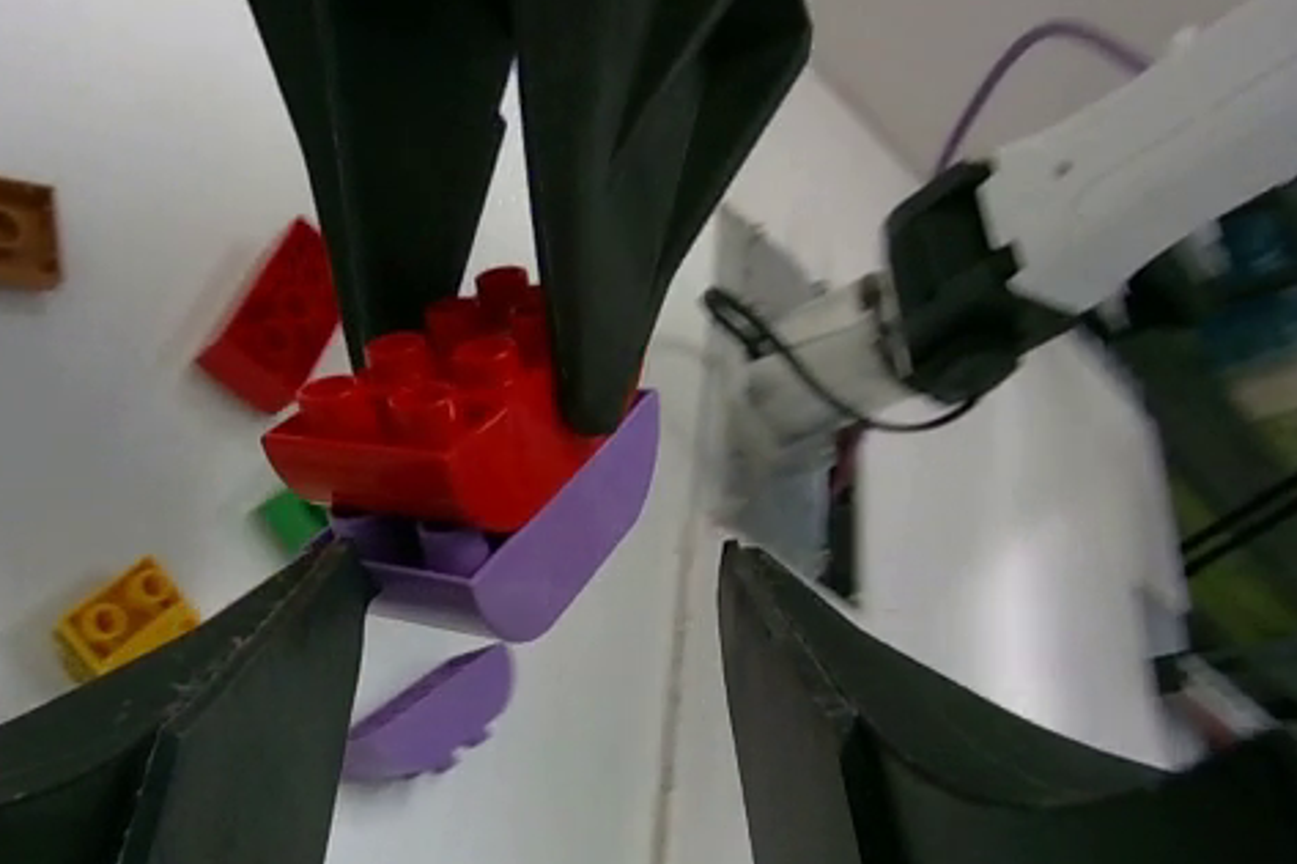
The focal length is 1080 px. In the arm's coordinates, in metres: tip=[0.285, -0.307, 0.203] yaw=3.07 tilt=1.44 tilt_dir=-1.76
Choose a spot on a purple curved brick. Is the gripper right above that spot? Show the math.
Purple curved brick: at (448, 709)
Going straight down, the gripper lands at: (523, 573)
Error right in the image ≈ 0.102 m, after correcting for the viewing angle (in raw pixels, the point is left of the landing spot)
Error up in the image ≈ 0.035 m, after correcting for the viewing angle (in raw pixels, the point is below the landing spot)
Image right, in the arm's axes = (cos(yaw), sin(yaw)) = (cos(3.07), sin(3.07)) = (-0.997, 0.072)
Image up, in the arm's axes = (-sin(yaw), cos(yaw)) = (-0.072, -0.997)
Move = error right · image right + error up · image up = 0.102 · (-0.997, 0.072) + 0.035 · (-0.072, -0.997) = (-0.104, -0.028) m
New position = tip + move = (0.285, -0.307) + (-0.104, -0.028) = (0.181, -0.335) m
Length of the move = √((-0.104)² + (-0.028)²) = 0.108 m
Lined up (within 0.02 m)? 0.108 ≥ 0.02, so no
